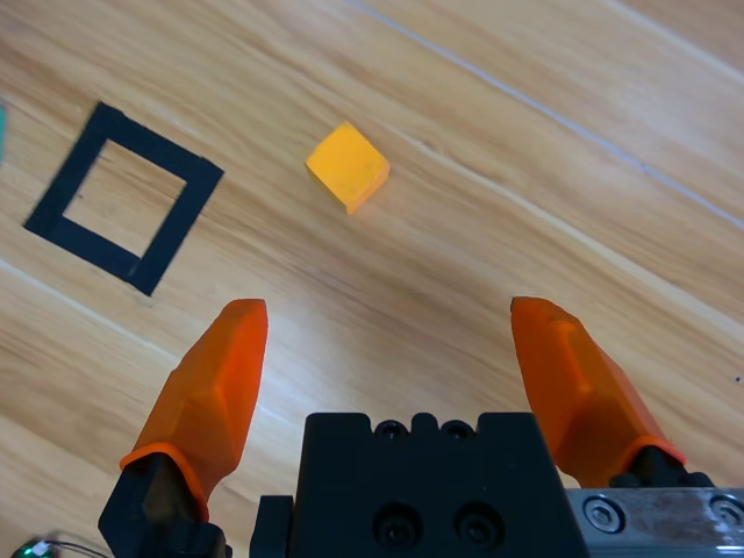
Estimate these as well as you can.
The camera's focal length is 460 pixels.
**how wide the yellow cube is? Reply in plain English.**
The breadth of the yellow cube is about 44 millimetres.

**How far should the jaws open to grab the square seen at [107, 124]? Reply in plain English.**
The width of the square seen at [107, 124] is 100 millimetres.

